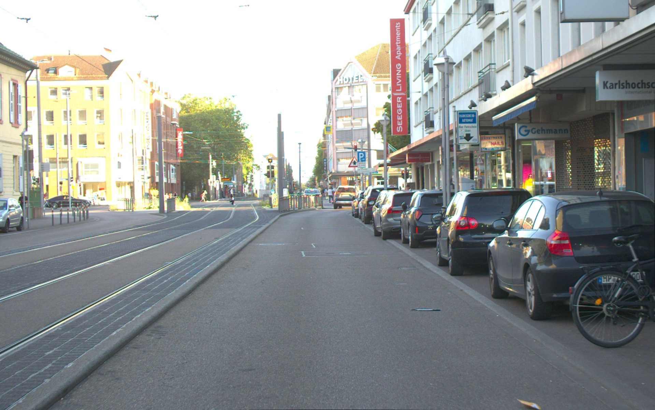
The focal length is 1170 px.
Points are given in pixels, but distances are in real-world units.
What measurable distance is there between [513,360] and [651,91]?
10428 mm

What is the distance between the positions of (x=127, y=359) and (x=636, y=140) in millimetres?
15569

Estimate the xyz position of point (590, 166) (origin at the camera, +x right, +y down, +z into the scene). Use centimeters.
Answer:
(621, -81, 2737)

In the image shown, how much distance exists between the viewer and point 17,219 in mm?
48696

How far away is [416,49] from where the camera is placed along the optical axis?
75819 millimetres

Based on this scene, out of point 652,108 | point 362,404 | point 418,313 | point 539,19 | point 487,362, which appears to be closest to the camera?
point 362,404

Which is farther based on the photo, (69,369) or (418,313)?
(418,313)

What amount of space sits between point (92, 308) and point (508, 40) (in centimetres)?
2813

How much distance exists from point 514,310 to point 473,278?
506cm

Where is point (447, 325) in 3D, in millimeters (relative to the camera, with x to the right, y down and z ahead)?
(1389, 1405, 13303)

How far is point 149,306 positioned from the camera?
1473 centimetres

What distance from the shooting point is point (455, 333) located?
41.2 ft

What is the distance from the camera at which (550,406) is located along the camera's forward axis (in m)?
8.34

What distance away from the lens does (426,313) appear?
1459 centimetres

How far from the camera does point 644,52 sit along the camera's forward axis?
17.7 m

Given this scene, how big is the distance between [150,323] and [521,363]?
4339mm

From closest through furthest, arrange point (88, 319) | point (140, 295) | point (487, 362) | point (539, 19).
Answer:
point (487, 362) → point (88, 319) → point (140, 295) → point (539, 19)

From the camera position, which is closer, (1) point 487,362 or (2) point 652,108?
(1) point 487,362

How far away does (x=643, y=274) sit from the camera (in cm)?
1088

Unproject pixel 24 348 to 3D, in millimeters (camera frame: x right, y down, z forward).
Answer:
(-2877, 1404, 11190)

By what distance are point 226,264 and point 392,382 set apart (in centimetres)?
1369

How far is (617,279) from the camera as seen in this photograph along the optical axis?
10909 mm

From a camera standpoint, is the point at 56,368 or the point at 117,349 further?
the point at 117,349
